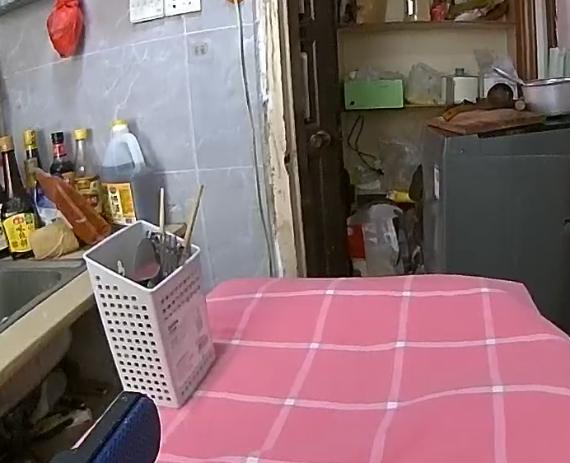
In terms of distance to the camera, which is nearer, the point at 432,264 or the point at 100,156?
the point at 100,156

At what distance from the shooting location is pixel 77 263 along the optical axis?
93.4cm

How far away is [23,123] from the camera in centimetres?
116.9

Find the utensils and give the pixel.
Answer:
(159, 257)

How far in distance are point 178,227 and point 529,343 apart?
80.7 cm

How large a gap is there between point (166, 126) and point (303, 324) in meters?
0.64

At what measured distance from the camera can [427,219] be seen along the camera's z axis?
67.10 inches

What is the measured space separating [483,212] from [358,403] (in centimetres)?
98.8

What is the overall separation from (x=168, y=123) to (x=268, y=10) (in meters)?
0.32

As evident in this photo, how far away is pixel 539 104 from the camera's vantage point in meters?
1.33

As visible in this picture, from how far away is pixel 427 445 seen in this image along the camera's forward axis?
38.3cm

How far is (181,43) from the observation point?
39.93 inches

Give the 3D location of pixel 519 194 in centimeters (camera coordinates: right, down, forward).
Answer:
(63.7, -10.6, 128.2)

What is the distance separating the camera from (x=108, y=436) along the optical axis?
0.298ft

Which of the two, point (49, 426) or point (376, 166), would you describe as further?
point (376, 166)

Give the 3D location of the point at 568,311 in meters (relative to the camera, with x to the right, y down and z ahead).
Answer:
(0.852, 0.242, 1.348)

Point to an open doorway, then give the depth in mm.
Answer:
(431, 26), 2059 mm

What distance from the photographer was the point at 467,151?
50.16 inches

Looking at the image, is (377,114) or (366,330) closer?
(366,330)
